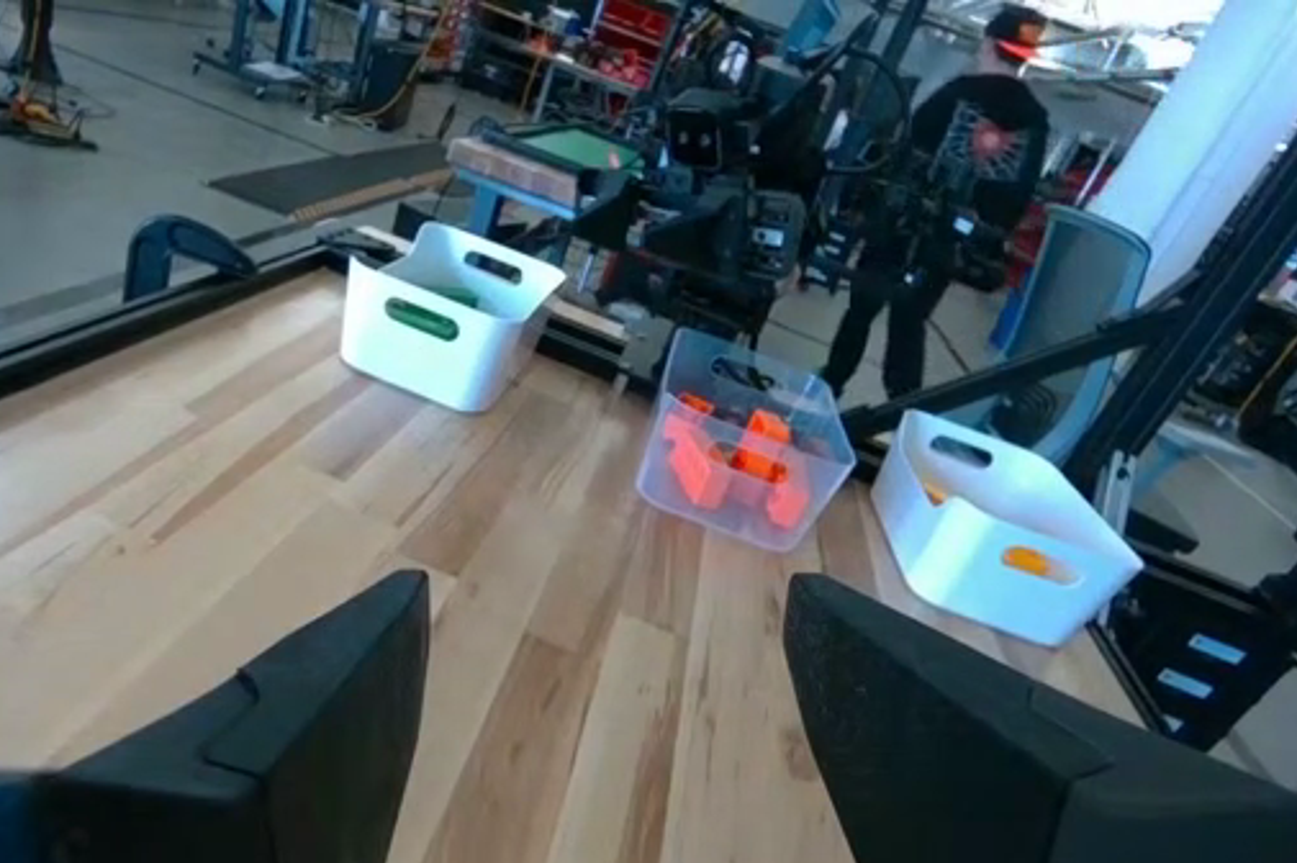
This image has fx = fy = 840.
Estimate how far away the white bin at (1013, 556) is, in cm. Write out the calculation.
True span ≈ 19.2 cm
Edges: (874, 483), (1121, 587)
Span in the image = sqrt((1121 - 874)^2 + (587 - 483)^2) = 268 px
Depth = focal length * true span / span in the image = 840 * 19.2 / 268 = 60.2 cm
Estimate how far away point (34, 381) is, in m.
0.48
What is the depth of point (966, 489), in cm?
73.9
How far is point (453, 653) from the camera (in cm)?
40.0
